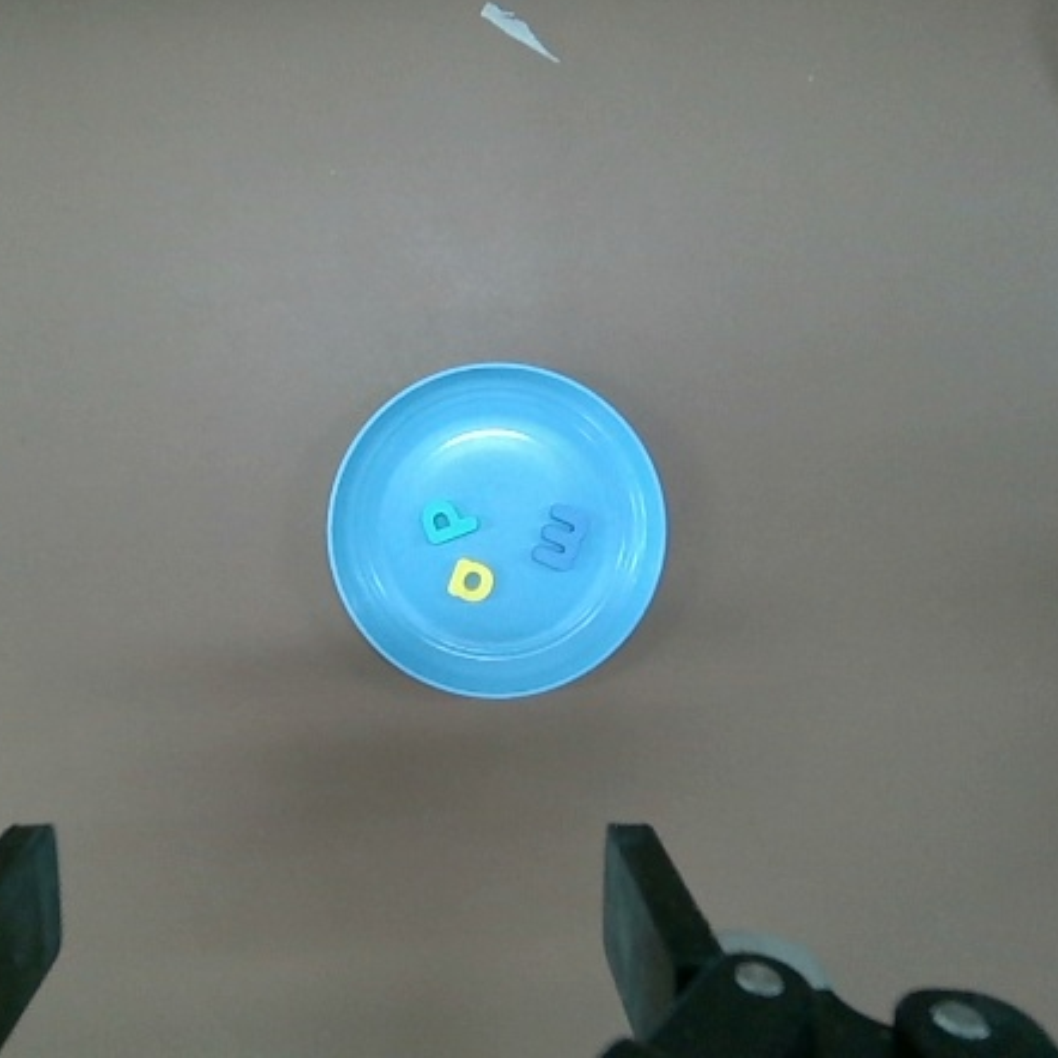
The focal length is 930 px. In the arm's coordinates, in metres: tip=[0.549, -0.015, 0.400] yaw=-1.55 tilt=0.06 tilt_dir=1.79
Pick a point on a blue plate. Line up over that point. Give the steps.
Blue plate: at (494, 518)
Spot straight below the gripper: (415, 531)
Gap right in the picture ≈ 0.047 m
Gap up in the picture ≈ 0.007 m
Picture right, in the arm's axes = (cos(yaw), sin(yaw)) = (cos(-1.55), sin(-1.55)) = (0.021, -1.000)
Picture up, in the arm's axes = (-sin(yaw), cos(yaw)) = (1.000, 0.021)
Move = gap right × picture right + gap up × picture up = 0.047 × (0.021, -1.000) + 0.007 × (1.000, 0.021) = (0.008, -0.047) m
Target = tip + move = (0.549, -0.015) + (0.008, -0.047) = (0.557, -0.062) m
Length of the move = √(0.008² + (-0.047)²) = 0.048 m
Lined up before moving (within 0.02 m)? 0.048 ≥ 0.02, so no
